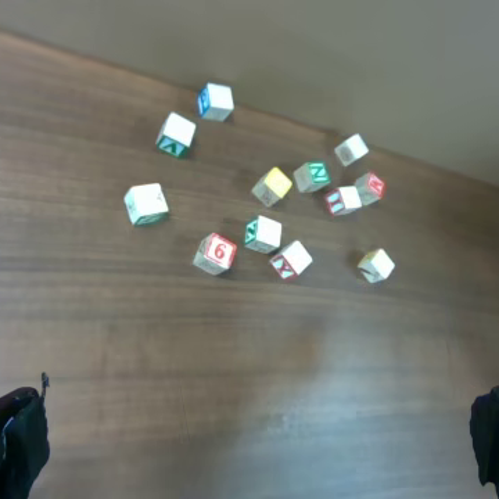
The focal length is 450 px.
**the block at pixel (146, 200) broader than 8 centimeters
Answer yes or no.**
No.

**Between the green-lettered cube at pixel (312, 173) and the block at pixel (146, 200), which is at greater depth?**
The green-lettered cube.

